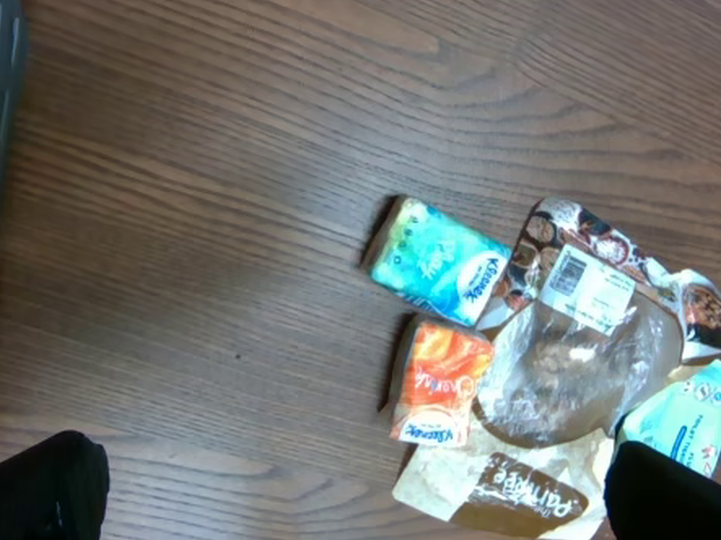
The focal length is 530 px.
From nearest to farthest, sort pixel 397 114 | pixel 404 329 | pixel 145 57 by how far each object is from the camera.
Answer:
pixel 145 57
pixel 397 114
pixel 404 329

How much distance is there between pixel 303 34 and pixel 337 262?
0.13 metres

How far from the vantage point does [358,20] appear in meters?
0.30

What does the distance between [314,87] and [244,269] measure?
11.3cm

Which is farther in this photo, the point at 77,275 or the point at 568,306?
the point at 568,306

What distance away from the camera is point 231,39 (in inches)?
11.48

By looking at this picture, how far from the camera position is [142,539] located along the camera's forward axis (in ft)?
1.08

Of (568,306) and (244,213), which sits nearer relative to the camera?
(244,213)

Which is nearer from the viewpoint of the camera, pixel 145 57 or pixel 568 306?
pixel 145 57

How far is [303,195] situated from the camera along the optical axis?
12.35 inches

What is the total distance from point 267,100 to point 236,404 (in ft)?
0.60

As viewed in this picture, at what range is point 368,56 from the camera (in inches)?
12.13

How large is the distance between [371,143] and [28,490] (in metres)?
0.27

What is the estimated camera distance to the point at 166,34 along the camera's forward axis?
28.5cm

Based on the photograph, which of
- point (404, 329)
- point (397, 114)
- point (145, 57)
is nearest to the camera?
point (145, 57)

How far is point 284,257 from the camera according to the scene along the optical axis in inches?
12.50

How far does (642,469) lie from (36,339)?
31.4 cm

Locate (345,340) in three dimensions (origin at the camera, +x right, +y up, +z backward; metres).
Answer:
(-0.009, -0.045, -0.334)

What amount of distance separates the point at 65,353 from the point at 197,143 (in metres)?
0.14

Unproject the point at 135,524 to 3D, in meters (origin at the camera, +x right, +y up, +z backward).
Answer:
(-0.142, -0.161, -0.328)

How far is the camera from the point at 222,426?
1.075 feet

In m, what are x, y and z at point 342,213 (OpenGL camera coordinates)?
(-0.011, 0.034, -0.320)

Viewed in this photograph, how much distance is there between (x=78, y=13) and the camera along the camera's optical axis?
10.82 inches
